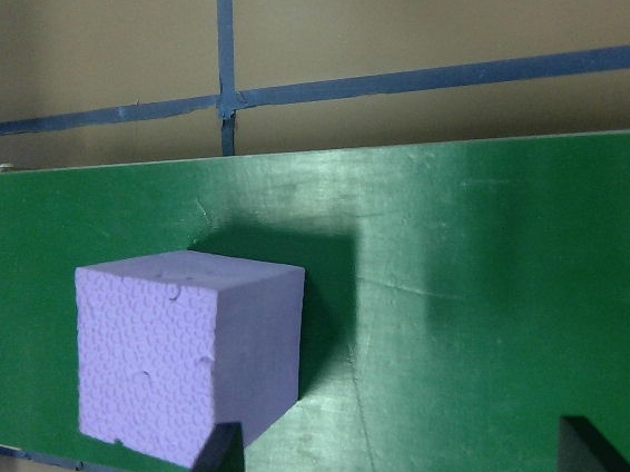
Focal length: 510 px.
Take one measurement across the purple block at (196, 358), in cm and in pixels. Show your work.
Physical size ~ 8.3 cm
Edges: (79, 352), (298, 365)
Size in the image = sqrt((298 - 79)**2 + (365 - 352)**2) = 219 px
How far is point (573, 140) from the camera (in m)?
0.172
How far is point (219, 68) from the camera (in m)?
0.294
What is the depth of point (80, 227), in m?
0.251
